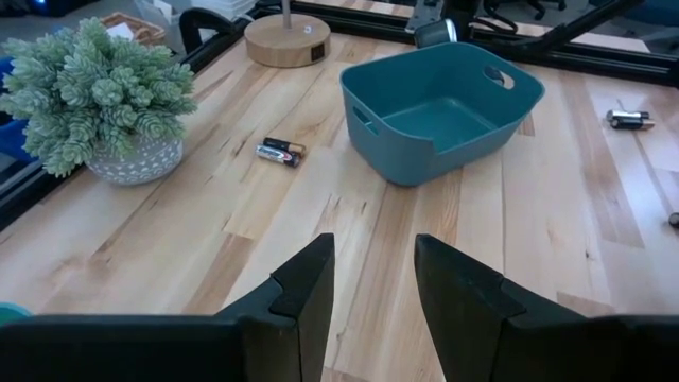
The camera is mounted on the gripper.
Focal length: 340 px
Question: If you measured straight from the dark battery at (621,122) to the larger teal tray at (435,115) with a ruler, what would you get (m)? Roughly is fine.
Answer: roughly 0.25 metres

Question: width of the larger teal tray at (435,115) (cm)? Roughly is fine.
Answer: roughly 22 centimetres

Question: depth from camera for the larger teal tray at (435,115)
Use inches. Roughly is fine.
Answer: roughly 18 inches

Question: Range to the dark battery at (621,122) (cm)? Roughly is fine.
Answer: roughly 45 centimetres

